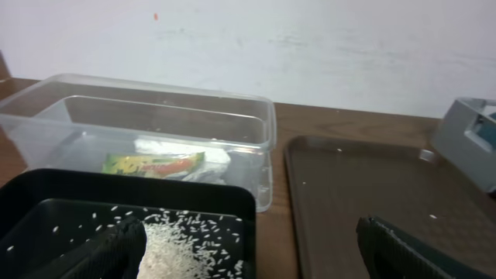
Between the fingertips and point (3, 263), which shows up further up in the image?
the fingertips
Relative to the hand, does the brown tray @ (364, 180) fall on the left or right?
right
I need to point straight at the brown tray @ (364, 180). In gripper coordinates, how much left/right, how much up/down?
right 0.182 m, down 0.161 m
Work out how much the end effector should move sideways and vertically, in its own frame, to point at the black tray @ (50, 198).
left 0.244 m, down 0.126 m
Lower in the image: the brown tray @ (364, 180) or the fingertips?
the fingertips
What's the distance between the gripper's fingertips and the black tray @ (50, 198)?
about 0.324 m
